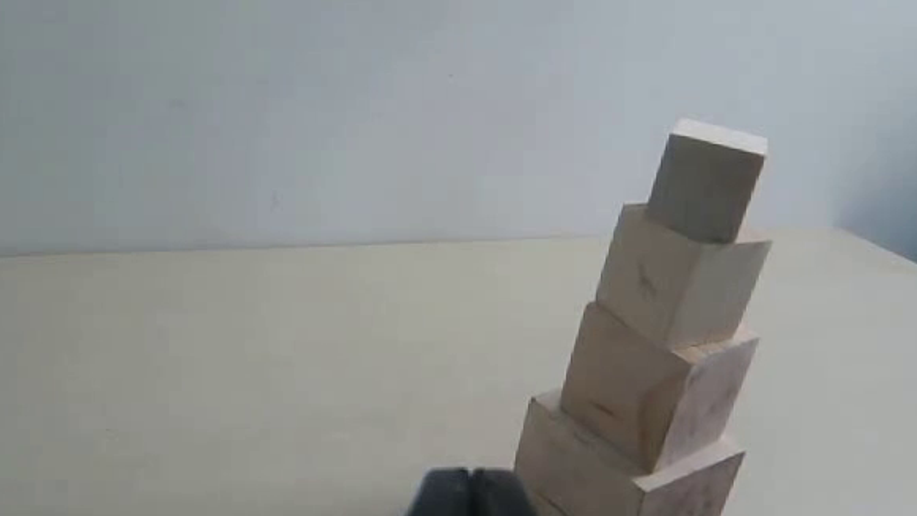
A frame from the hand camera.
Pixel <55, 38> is 17.1 centimeters above the table.
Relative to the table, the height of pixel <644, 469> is 7.7 centimeters.
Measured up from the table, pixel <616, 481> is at 7.2 centimeters.
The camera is 28.5 centimeters above the table.
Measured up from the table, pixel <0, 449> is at 0.0 centimeters.
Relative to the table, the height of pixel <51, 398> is 0.0 centimeters.
